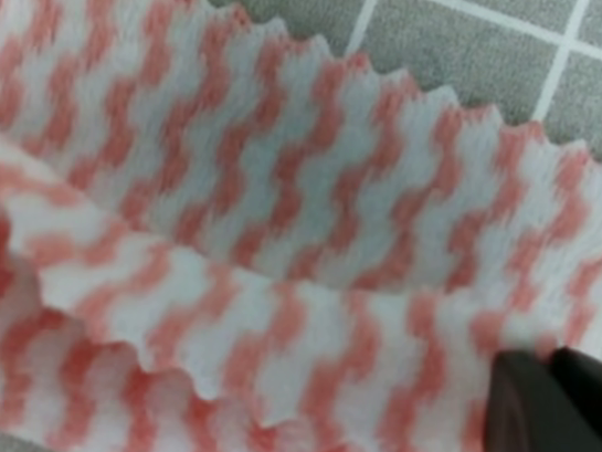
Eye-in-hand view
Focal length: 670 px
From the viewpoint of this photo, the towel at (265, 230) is 0.161 m away.
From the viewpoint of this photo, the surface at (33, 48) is 0.164 m away.
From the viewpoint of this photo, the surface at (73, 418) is 0.149 m away.
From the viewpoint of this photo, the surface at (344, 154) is 0.161 m away.
